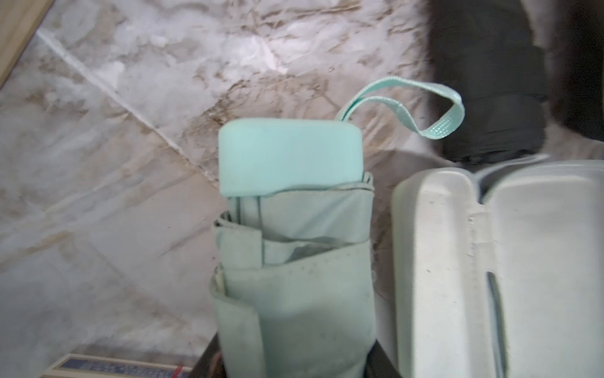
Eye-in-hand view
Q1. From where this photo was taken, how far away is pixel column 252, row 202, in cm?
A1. 6.4 cm

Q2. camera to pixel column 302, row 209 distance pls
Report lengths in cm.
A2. 6.3 cm

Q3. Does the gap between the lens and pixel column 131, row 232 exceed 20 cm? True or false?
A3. False

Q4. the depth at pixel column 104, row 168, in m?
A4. 0.139 m

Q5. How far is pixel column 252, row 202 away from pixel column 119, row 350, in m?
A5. 0.152 m

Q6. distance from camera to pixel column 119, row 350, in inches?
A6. 5.3 in

